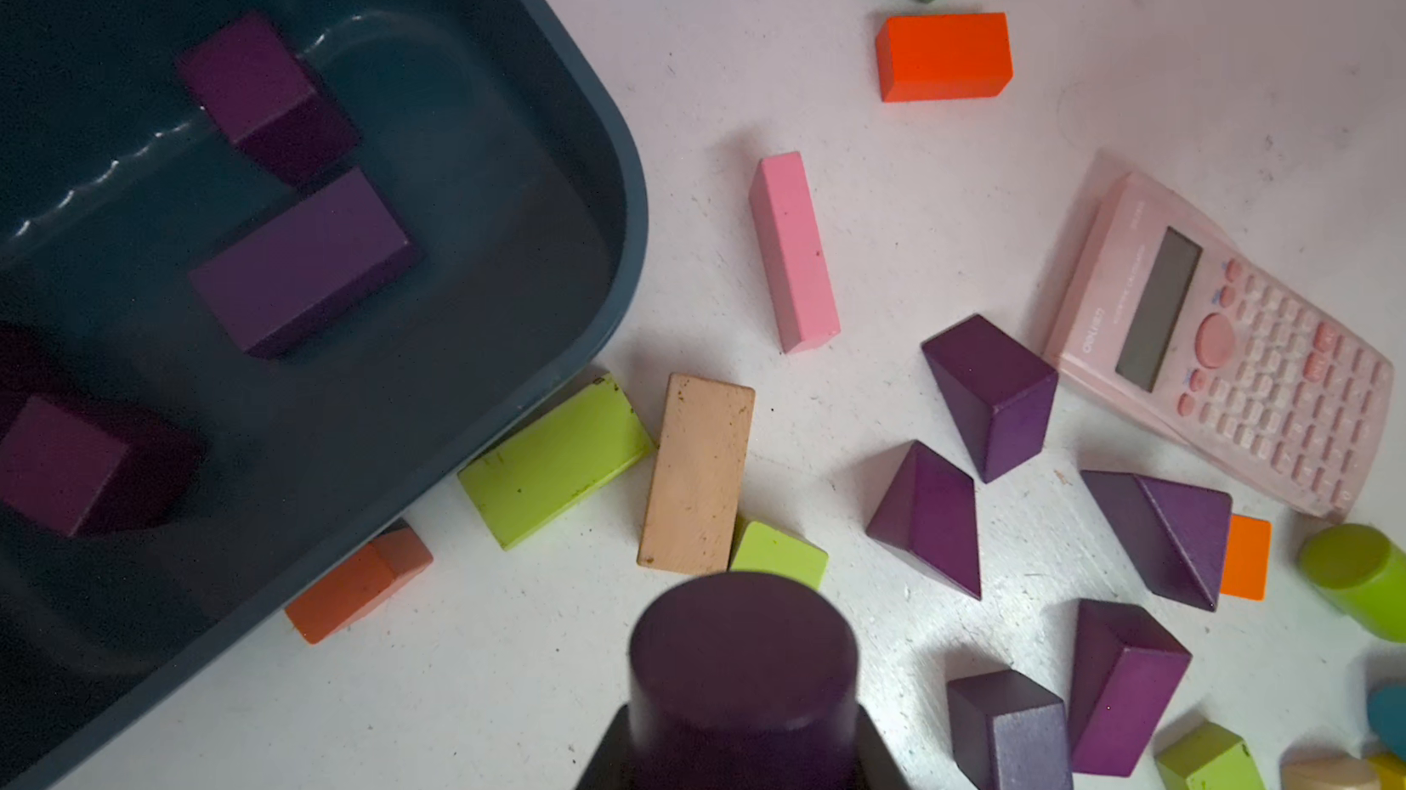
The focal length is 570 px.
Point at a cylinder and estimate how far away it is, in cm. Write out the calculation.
Location: (739, 643)
Edge pixels: (633, 753), (853, 753)
Size in the image = 853 − 633 = 220 px
True size ≈ 2.6 cm
Distance from the camera = focal length × true size ÷ size in the image = 570 × 2.6 ÷ 220 = 6.7 cm
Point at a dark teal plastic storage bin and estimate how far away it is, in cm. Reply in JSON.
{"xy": [82, 186], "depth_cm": 18.2}
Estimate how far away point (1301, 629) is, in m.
0.240
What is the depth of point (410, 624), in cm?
19.6
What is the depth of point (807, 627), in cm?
7.1
